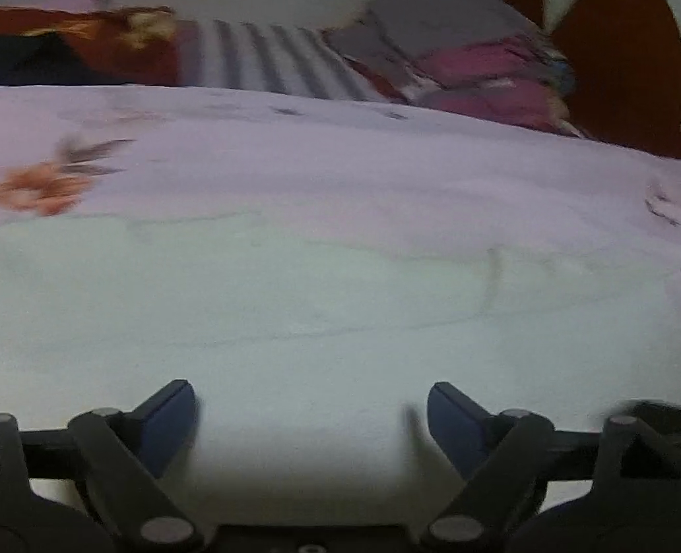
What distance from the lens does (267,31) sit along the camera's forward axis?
4.909 ft

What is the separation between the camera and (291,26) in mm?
1589

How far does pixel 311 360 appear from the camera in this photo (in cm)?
19.7

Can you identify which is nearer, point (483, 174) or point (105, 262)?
point (105, 262)

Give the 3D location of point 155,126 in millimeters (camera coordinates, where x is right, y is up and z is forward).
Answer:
(-126, 103, 309)

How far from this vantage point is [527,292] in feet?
0.886

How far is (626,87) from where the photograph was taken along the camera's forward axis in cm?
119.0

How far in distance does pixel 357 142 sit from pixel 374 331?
0.189 m

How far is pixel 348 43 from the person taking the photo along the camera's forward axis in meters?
1.472

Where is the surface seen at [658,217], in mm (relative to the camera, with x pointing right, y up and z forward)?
(332, 60, 434)

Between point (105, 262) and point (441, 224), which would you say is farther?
point (441, 224)

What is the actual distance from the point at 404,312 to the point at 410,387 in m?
0.045

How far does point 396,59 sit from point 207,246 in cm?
126.3

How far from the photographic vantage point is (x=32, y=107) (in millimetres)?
297

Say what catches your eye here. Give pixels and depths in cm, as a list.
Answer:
- pale cream cloth (258, 314): 20.9 cm
- red headboard (635, 44): 113.1 cm
- striped cloth (272, 57): 129.6 cm
- pink floral bedsheet (390, 162): 34.8 cm
- red floral cloth (81, 30): 94.6 cm

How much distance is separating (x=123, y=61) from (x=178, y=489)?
3.186 feet

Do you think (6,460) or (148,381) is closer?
(6,460)

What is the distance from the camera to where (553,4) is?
1.414 meters
